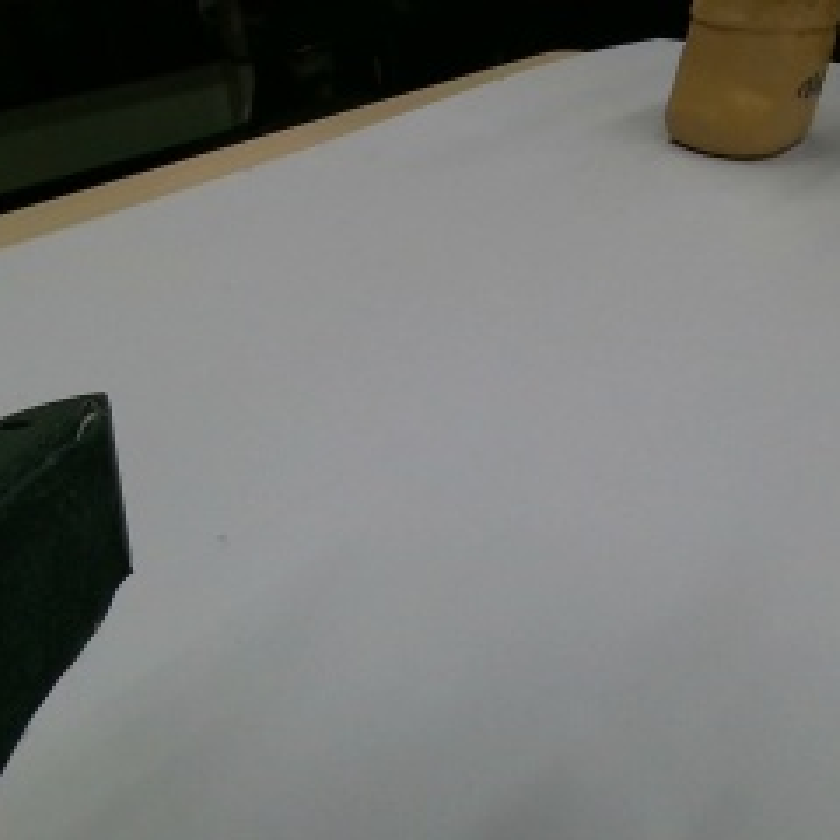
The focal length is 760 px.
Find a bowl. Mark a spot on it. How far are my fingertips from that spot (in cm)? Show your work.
Where the fingertips would meet: pixel (506, 470), depth ≈ 11.4 cm
Bowl: pixel (754, 82), depth ≈ 36.5 cm
Forward = object depth - fingertip depth = 36.5 - 11.4 = 25.1 cm
Right of the fingertips ≈ 14.2 cm
Down from the fingertips ≈ -17.1 cm
Total distance = √(forward² + right² + down²) = √(25.1² + 14.2² + (-17.1)²) = 33.5 cm
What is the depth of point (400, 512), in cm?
19.8
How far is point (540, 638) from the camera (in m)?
0.166
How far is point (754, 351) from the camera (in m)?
0.253
